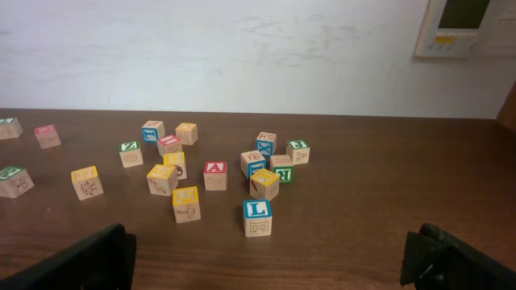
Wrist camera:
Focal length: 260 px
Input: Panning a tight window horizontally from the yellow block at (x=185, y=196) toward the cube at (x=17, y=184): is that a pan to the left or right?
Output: Left.
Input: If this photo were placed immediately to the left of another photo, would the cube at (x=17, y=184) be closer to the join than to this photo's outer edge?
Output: No.
